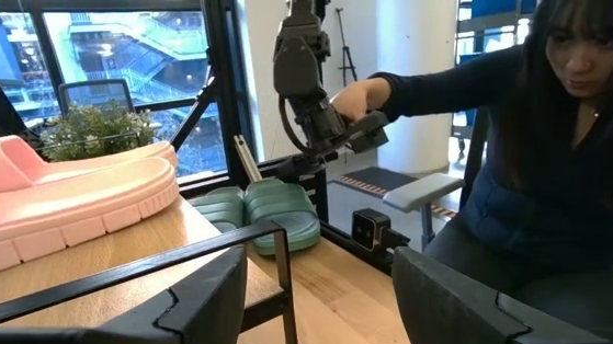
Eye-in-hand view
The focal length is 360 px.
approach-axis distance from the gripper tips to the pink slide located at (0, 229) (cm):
8.5
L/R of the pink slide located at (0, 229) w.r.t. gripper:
left
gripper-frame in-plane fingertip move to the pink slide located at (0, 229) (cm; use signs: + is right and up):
[-17.6, -2.8]
